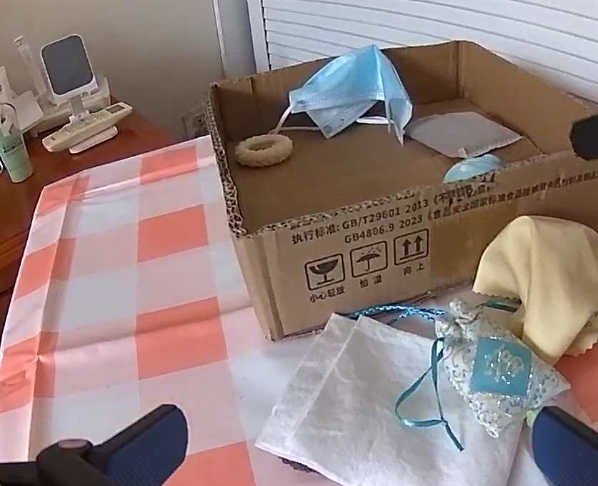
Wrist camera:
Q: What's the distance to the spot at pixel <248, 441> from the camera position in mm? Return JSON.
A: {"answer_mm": 254}
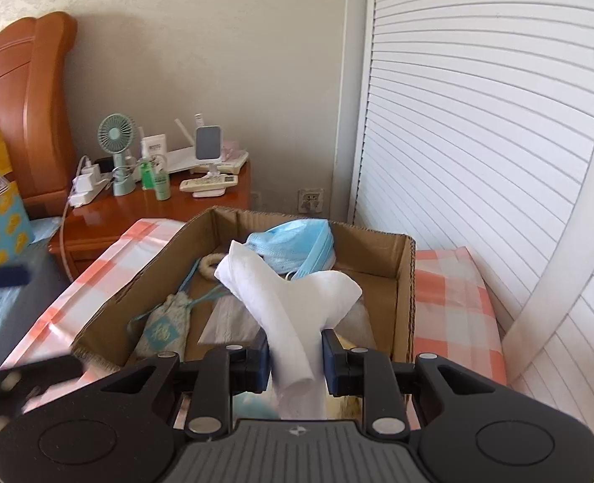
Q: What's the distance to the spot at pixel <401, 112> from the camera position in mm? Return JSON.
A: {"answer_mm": 633}
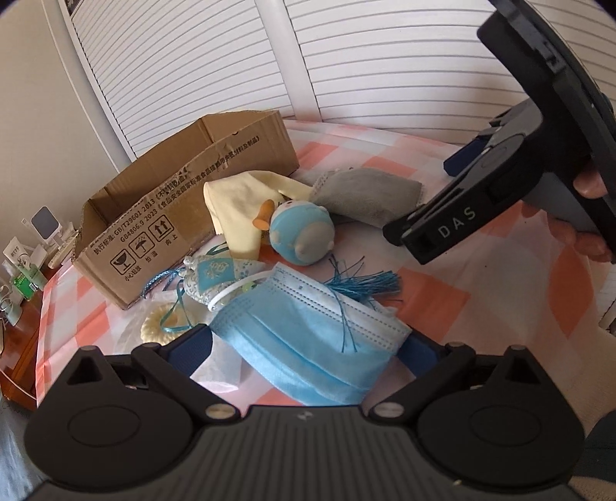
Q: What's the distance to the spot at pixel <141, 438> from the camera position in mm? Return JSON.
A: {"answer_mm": 45}
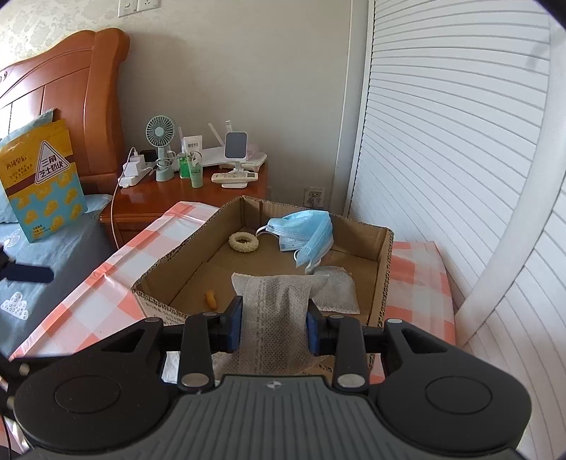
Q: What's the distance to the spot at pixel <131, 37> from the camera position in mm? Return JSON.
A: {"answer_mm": 664}
